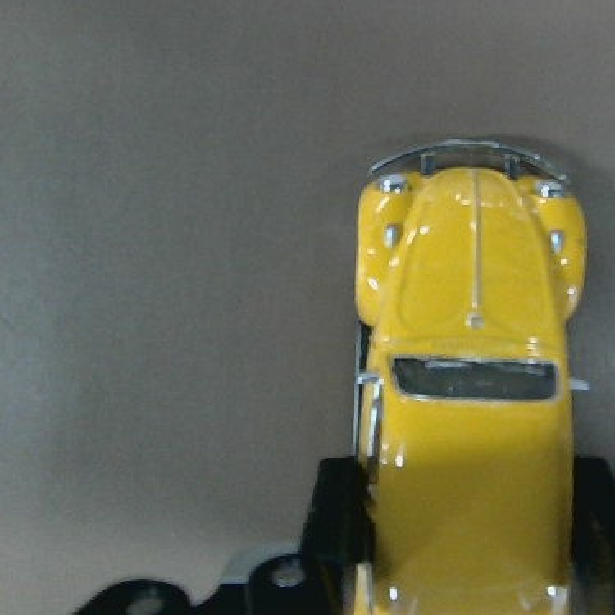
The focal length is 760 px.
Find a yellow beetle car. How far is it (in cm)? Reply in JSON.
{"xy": [469, 255], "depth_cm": 14.8}
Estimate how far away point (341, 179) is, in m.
0.18
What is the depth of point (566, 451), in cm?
13.8
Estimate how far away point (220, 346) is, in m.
0.18
